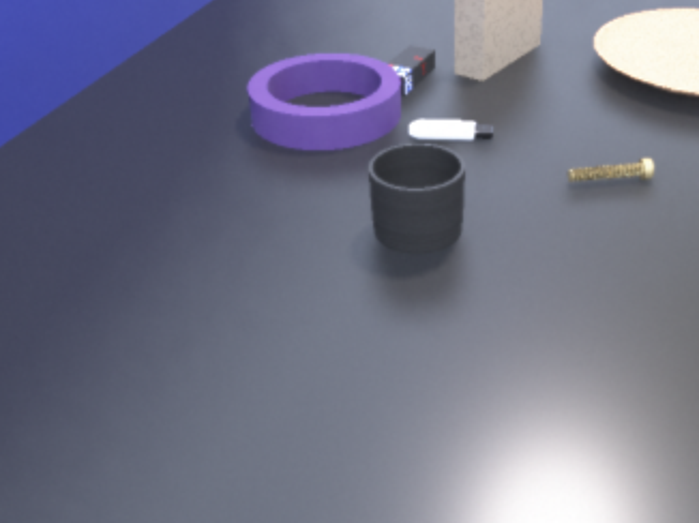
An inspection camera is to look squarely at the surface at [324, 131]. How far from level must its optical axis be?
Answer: 0°
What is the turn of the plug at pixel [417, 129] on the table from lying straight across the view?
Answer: 9°
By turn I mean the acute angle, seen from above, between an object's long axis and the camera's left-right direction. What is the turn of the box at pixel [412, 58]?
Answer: 61°
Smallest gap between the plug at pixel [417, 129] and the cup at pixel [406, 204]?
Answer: 8 cm
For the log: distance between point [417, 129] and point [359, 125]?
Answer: 4 cm
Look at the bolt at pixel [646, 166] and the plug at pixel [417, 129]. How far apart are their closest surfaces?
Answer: 6 cm
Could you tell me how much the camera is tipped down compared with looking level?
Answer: 35°
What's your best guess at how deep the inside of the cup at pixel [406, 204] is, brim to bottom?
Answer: 4 cm
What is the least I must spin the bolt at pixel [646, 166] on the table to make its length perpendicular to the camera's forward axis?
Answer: 4°
